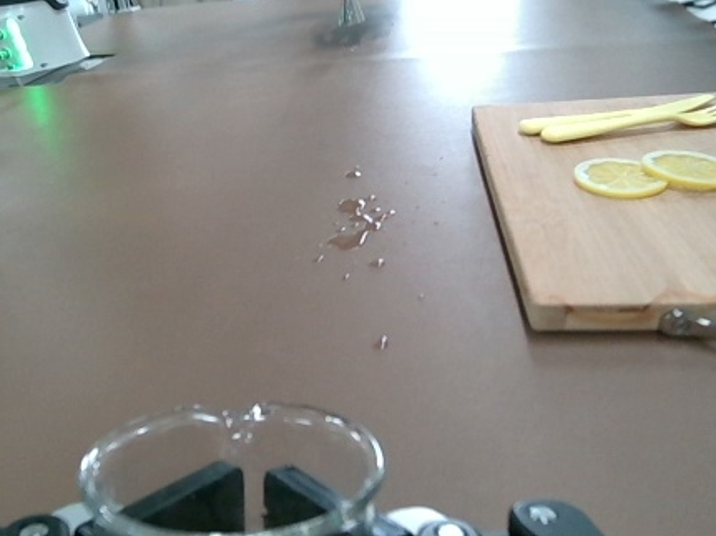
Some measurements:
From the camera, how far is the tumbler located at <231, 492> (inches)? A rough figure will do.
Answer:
5 inches
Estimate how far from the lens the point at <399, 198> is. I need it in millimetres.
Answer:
484 millimetres
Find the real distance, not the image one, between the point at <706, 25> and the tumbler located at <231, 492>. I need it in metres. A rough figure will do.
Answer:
0.96 metres
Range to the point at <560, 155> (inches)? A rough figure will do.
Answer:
19 inches
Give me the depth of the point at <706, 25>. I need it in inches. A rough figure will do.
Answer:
34 inches
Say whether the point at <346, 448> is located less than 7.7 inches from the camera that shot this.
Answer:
Yes
